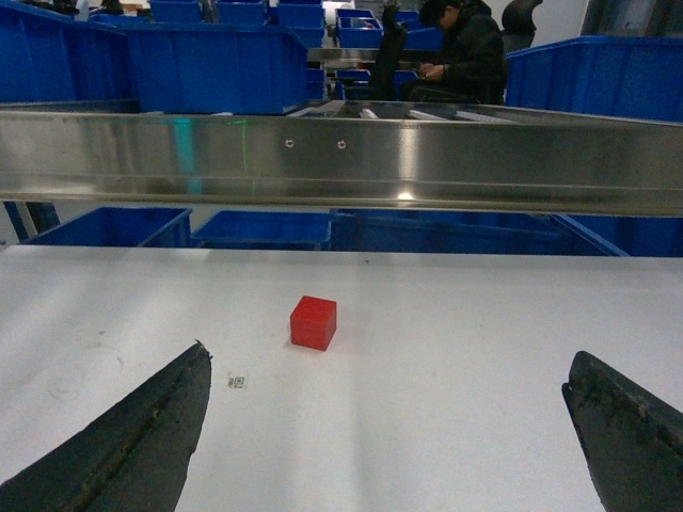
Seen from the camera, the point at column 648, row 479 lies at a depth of 3.0 in.
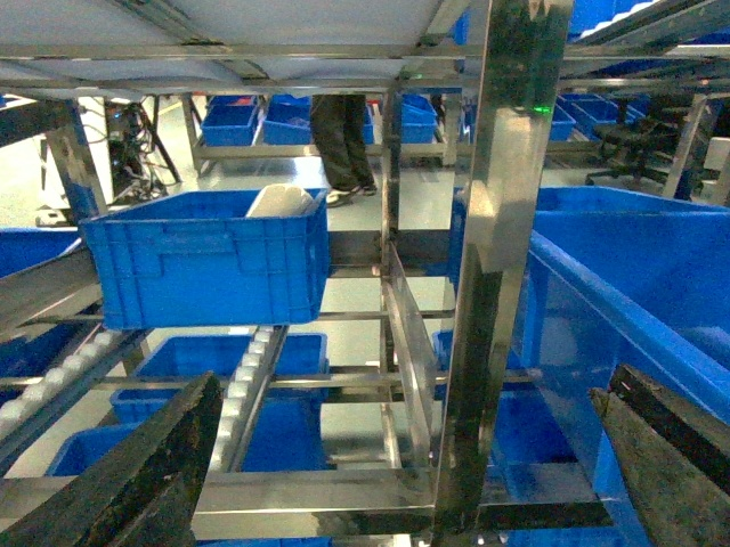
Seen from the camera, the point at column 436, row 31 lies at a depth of 15.6 in.
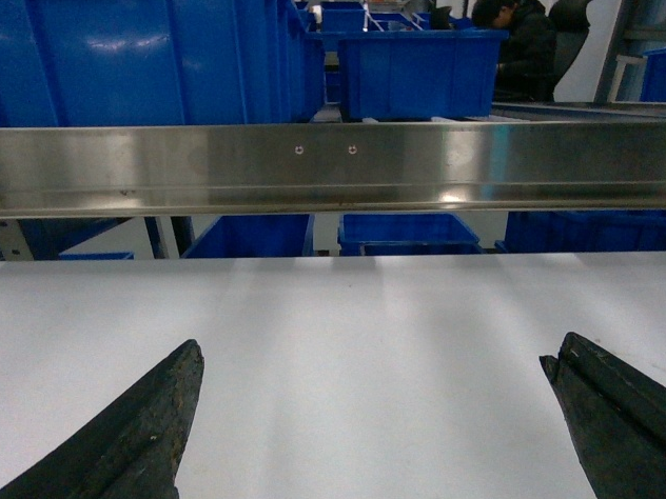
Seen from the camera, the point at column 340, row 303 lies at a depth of 18.8 in.
